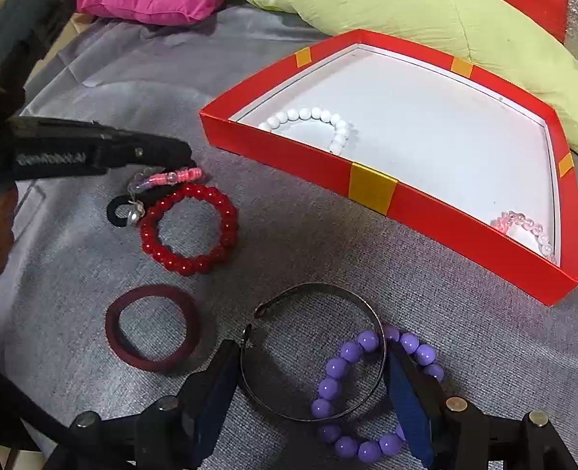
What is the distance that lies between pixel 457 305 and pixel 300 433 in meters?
0.095

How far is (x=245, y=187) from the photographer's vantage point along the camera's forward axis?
0.179m

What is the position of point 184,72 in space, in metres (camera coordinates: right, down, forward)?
(-0.132, -0.205, 0.315)

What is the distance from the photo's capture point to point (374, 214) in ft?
0.529

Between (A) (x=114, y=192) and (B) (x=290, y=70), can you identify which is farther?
(B) (x=290, y=70)

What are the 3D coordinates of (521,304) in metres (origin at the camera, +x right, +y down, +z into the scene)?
(0.127, 0.035, 0.122)

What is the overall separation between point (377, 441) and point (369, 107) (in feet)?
0.768

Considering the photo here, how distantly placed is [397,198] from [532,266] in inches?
3.17

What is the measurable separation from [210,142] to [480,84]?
304 millimetres

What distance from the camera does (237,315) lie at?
5.14 inches

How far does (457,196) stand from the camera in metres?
0.163

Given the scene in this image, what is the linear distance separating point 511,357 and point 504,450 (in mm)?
81

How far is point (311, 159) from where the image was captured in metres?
0.162

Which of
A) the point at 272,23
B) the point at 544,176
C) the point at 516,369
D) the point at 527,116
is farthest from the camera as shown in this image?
the point at 272,23

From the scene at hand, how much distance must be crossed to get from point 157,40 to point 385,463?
71.1cm

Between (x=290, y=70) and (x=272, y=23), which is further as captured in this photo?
(x=272, y=23)

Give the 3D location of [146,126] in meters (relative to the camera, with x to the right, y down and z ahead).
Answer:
(-0.132, -0.103, 0.241)

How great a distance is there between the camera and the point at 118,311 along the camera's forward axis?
13.5 centimetres

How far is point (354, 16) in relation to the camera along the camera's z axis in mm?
301

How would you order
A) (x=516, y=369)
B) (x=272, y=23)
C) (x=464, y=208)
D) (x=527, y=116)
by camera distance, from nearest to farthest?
(x=516, y=369) → (x=464, y=208) → (x=527, y=116) → (x=272, y=23)

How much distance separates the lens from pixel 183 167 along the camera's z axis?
18.2 cm

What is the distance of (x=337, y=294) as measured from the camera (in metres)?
0.133

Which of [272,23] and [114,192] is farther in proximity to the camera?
[272,23]
